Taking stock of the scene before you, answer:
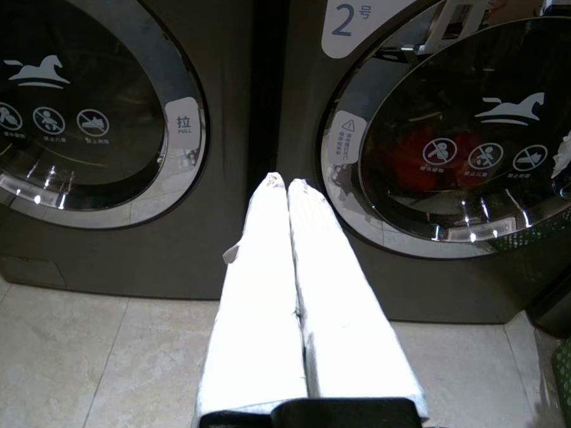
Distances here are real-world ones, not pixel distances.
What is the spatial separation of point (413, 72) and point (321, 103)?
0.14 m

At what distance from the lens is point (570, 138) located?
71.8 cm

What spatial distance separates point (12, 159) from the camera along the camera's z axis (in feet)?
2.48

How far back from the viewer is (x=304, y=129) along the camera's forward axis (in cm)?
70.7

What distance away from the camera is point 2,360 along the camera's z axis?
0.97 m

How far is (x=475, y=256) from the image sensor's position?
3.020 ft

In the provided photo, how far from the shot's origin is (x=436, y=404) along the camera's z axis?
101.0 centimetres

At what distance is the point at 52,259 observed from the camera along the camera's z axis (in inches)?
38.81

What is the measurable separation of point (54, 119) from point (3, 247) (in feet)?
1.52

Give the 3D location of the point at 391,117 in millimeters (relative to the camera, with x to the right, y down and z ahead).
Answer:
(166, -154, 684)

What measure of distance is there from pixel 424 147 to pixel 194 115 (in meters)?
0.39

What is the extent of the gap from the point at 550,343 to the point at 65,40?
1312 mm

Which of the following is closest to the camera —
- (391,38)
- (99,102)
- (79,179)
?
(391,38)

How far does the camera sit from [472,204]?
834 mm

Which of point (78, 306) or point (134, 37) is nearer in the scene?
point (134, 37)

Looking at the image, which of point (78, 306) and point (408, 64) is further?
point (78, 306)

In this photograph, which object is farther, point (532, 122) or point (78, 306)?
point (78, 306)

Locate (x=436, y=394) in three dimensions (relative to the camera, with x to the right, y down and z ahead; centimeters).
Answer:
(35.9, 43.5, 102.7)

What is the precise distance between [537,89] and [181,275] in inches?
32.43

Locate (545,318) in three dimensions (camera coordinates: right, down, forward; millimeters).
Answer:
(673, 273, 1141)

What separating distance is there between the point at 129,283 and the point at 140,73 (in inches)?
24.22

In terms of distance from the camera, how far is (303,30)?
58.7 cm

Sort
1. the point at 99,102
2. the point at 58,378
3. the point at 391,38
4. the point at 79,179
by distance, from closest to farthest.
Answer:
the point at 391,38 < the point at 99,102 < the point at 79,179 < the point at 58,378
